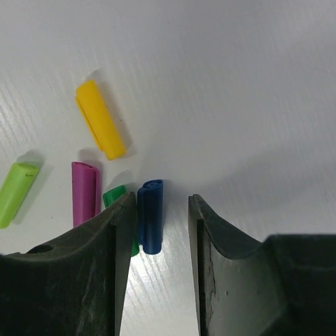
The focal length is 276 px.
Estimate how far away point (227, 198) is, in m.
0.16
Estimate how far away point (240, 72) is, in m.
0.14
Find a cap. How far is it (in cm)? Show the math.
Pixel: (85, 192)
Edge pixels: (72, 194), (101, 193)
Span in pixels = √((101 − 72)² + (194 − 193)²) = 29 px
Real span ≈ 1.5 cm
Distance from the camera = focal length × real span / span in pixels = 276 × 1.5 / 29 = 14.3 cm
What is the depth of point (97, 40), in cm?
14.2
